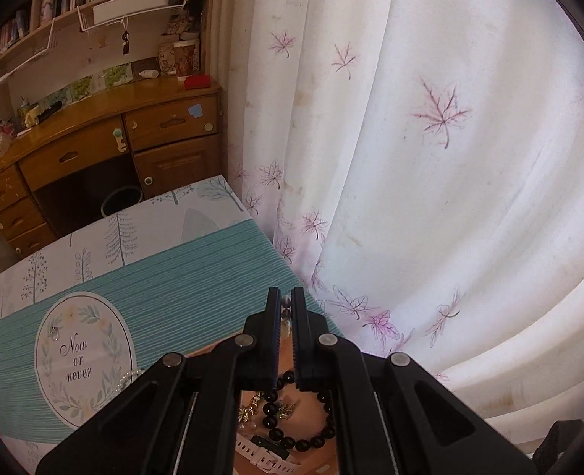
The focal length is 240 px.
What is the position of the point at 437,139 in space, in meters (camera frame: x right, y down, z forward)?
(0.141, -0.093, 0.180)

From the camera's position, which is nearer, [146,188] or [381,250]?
[381,250]

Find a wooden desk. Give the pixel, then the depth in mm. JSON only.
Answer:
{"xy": [102, 142], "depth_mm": 552}

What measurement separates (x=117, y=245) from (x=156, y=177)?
581 millimetres

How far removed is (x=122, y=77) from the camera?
0.75 meters

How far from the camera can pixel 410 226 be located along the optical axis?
0.25 m

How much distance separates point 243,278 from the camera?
0.30m

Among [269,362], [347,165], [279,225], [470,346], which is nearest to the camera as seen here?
[269,362]

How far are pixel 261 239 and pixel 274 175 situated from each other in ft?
1.06

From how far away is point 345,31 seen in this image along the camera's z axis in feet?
0.80

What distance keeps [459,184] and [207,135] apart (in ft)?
2.67

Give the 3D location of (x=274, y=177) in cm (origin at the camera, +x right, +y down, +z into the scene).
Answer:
(-4.7, -16.4, 62.3)

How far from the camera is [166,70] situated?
30.53 inches

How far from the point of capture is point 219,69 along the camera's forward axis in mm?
651

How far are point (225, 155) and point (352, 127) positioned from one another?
63.7cm

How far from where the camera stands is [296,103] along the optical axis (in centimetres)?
34.0

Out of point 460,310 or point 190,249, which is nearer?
point 460,310

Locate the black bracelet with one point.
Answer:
[304,444]

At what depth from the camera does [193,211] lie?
36.4 centimetres
